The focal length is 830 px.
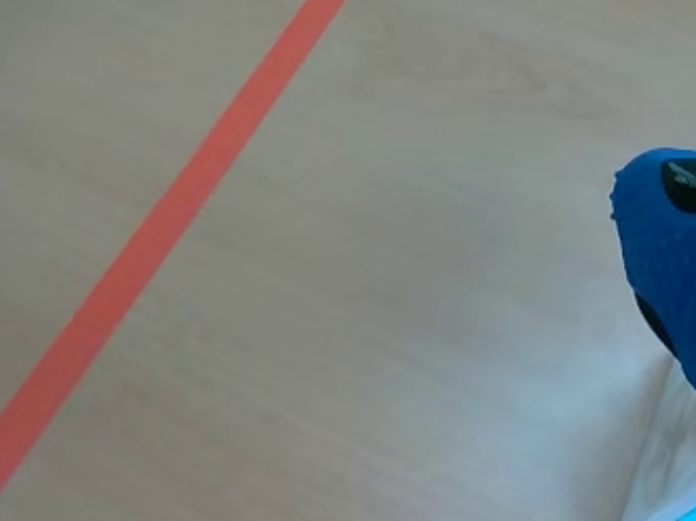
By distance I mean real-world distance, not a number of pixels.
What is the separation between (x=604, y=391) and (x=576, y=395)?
11 millimetres

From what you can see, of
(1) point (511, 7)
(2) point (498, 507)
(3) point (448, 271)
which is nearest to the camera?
(2) point (498, 507)

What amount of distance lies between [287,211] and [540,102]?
13.9 centimetres

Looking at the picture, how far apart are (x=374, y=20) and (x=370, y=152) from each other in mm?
90

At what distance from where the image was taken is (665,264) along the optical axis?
0.104 m

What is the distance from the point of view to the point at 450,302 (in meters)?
0.357

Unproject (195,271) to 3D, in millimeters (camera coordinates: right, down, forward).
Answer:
(-67, 4, 368)

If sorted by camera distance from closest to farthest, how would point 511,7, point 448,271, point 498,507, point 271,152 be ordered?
point 498,507 → point 448,271 → point 271,152 → point 511,7

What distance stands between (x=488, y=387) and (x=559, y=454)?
0.121 ft

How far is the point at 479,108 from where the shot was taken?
406 mm

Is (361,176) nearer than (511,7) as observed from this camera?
Yes

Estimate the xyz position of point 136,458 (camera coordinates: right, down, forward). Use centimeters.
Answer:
(-8.2, 7.5, 33.0)

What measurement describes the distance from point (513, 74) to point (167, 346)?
217 mm

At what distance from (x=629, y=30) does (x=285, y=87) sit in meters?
0.186

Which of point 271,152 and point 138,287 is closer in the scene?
point 138,287

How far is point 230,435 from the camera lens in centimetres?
33.3

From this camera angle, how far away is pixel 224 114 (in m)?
0.411

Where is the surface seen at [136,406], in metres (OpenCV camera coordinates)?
(-0.085, 0.057, 0.340)

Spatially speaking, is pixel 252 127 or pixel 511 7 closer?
pixel 252 127

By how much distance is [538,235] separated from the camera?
0.371m

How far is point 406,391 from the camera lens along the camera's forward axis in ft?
1.111

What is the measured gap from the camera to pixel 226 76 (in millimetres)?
423

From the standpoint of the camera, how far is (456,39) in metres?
0.430
